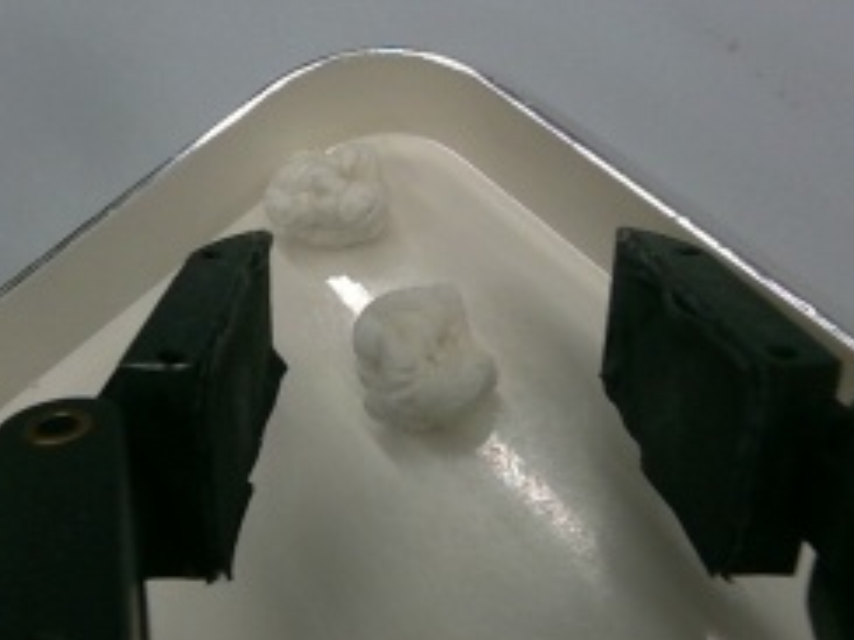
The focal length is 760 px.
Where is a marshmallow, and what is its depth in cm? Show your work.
Location: (425, 354)
Opposite edges: (407, 286), (438, 423)
Apparent size = √((438 − 407)² + (423 − 286)²) = 140 px
Actual size ≈ 2.1 cm
Distance from the camera = focal length × actual size ÷ apparent size = 760 × 2.1 ÷ 140 = 11.4 cm
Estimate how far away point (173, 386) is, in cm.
6.9
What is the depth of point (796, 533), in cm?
7.1
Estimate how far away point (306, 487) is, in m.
0.124
